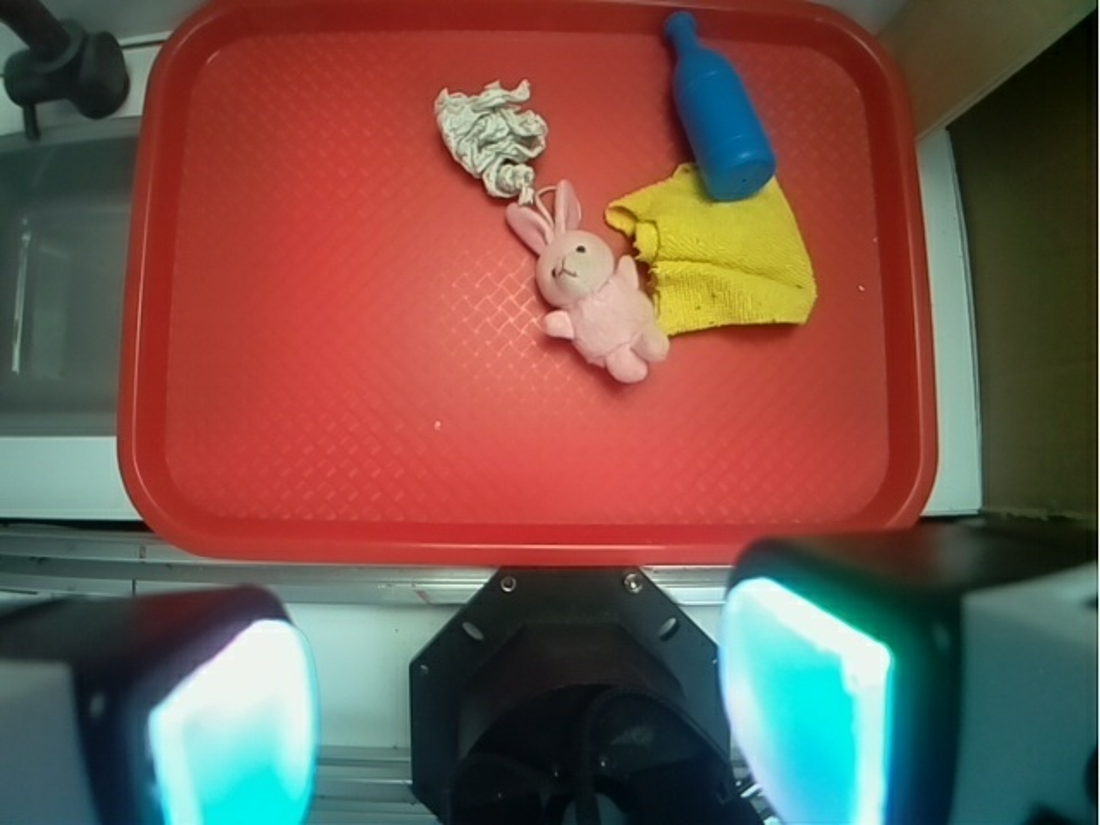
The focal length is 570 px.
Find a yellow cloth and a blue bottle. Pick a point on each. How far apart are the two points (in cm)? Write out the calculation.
Yellow cloth: pixel (724, 267), depth ≈ 27.0 cm
Blue bottle: pixel (721, 114), depth ≈ 26.2 cm
Difference across the image ≈ 7.2 cm
Depth difference = 27.0 - 26.2 = 0.8 cm
Total distance = √(difference across the image² + depth difference²) = √(7.2² + 0.8²) = 7.2 cm
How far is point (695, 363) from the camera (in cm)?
28.8
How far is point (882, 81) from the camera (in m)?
0.288
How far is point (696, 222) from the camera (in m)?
0.271
